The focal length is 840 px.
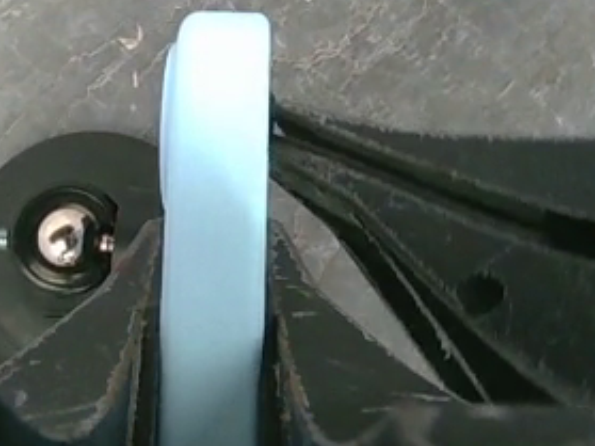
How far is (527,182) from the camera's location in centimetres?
14.7

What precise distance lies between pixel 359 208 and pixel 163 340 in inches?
3.21

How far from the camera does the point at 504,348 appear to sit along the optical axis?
132 millimetres

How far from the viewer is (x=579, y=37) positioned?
382 millimetres

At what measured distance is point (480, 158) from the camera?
0.157m

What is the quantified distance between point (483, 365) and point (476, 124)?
24.9 centimetres

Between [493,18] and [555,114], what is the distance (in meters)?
0.051

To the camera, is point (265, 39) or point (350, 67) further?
point (350, 67)

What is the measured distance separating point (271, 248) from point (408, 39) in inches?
10.47

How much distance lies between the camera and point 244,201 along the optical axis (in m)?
0.098

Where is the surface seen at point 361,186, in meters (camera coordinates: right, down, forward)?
(0.013, -0.008, 0.170)

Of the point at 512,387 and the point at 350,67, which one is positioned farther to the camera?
the point at 350,67

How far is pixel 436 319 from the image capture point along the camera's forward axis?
0.516 feet

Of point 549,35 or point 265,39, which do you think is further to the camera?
point 549,35

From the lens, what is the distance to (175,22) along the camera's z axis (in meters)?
0.376

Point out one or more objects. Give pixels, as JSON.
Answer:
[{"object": "phone stand", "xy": [52, 246]}]

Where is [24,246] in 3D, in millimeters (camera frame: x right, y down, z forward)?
(-114, 10, 344)

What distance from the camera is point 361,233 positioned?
0.181 m
